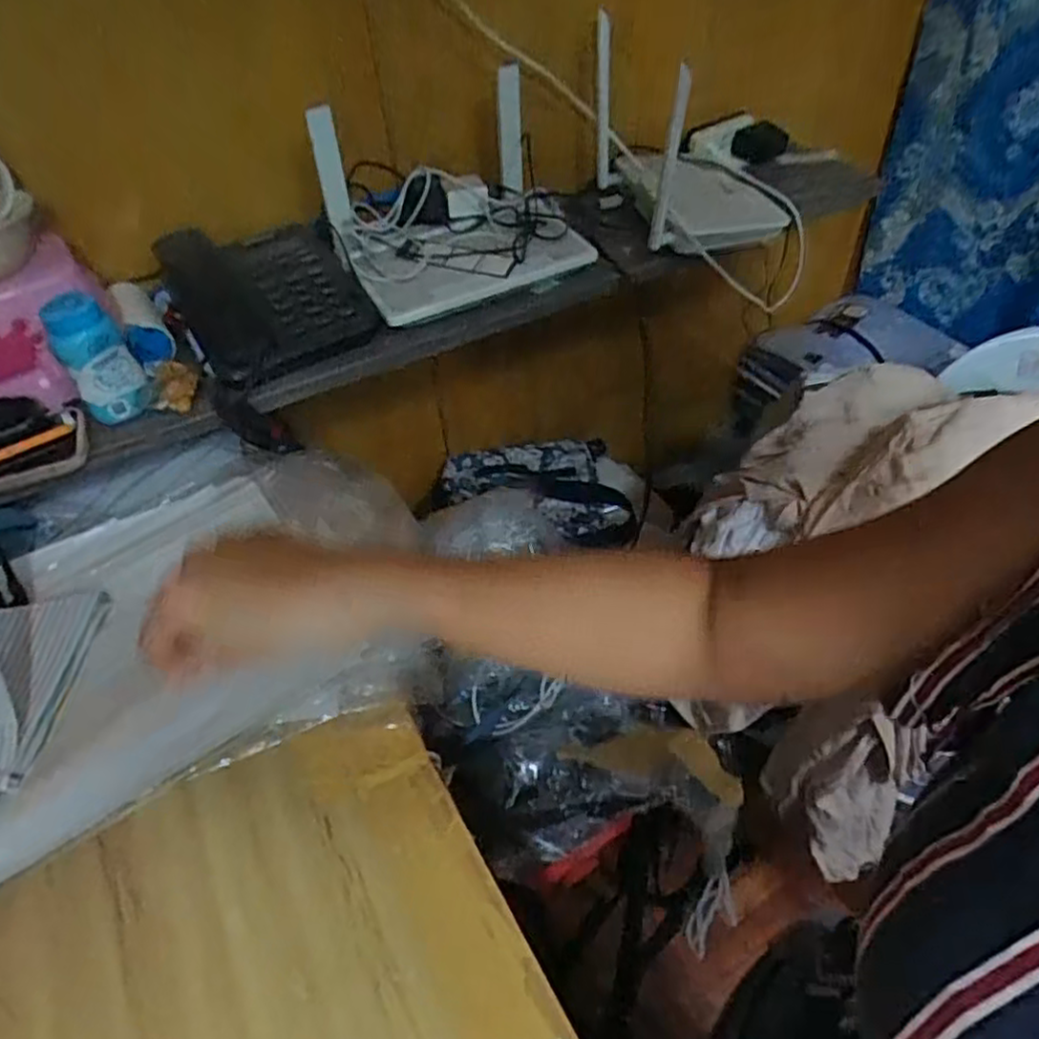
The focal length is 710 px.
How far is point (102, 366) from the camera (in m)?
0.55
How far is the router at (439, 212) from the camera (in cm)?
68.7
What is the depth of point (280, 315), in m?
0.63
